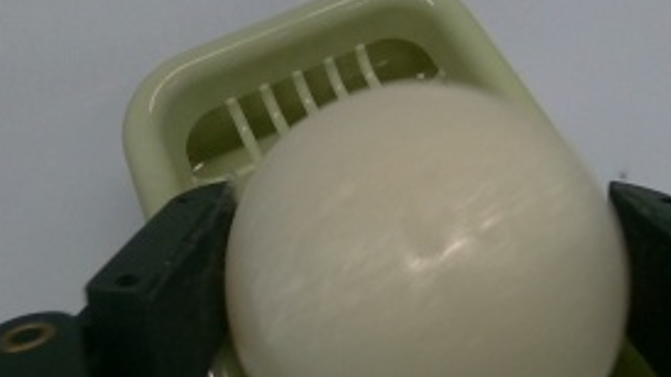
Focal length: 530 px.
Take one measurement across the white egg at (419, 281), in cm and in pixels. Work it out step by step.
Physical span ~ 6.1 cm
Opposite edges: (228, 281), (625, 281)
Apparent span = 625 - 228 = 397 px
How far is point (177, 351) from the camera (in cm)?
7.1
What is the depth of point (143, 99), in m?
0.118
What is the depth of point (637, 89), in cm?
15.3
